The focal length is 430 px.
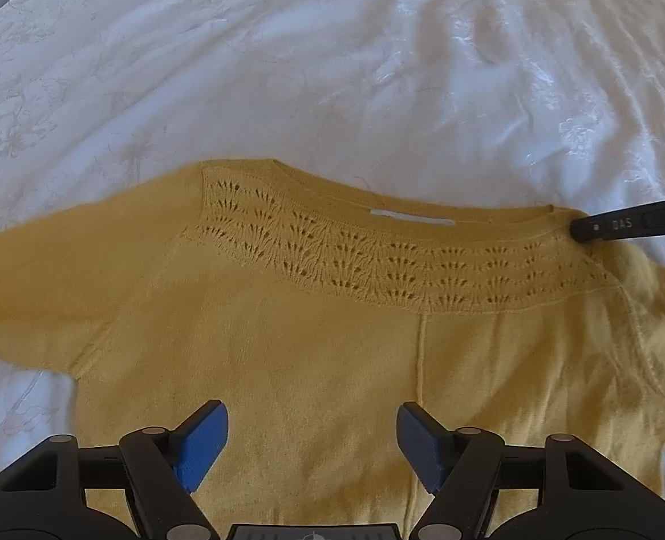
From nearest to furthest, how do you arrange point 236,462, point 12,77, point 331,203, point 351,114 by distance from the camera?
point 236,462 → point 331,203 → point 351,114 → point 12,77

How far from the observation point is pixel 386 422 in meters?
0.221

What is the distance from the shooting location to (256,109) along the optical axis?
0.335 meters

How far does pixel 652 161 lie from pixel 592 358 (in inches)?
10.55

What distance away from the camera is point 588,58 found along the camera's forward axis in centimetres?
44.6

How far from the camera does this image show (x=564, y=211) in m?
0.295

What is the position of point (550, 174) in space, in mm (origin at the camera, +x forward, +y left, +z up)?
(320, -185, 84)

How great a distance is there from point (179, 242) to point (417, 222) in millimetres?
160

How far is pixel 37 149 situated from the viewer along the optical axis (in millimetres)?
319

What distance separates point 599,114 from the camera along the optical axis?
37.6 centimetres

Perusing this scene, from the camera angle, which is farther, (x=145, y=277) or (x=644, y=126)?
(x=644, y=126)

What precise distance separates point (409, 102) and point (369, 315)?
0.208 metres

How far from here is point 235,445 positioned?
0.703 ft

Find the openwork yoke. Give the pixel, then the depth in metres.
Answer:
[375, 258], 0.269 metres

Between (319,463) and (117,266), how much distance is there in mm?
182

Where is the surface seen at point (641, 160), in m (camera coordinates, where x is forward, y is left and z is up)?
(0.343, -0.321, 0.122)

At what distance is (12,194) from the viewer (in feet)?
0.958

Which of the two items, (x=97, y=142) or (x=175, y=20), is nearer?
(x=97, y=142)

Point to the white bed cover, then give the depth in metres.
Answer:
(261, 58), 0.375 metres
